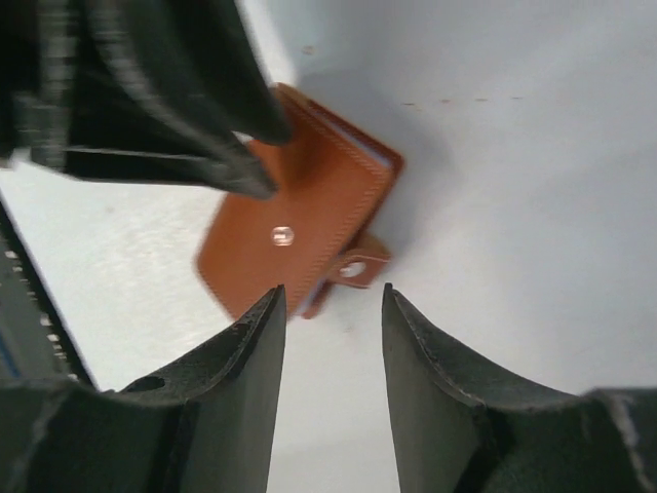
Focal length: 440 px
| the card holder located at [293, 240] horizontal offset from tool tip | 2 cm left |
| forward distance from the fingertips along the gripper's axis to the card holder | 5 cm |
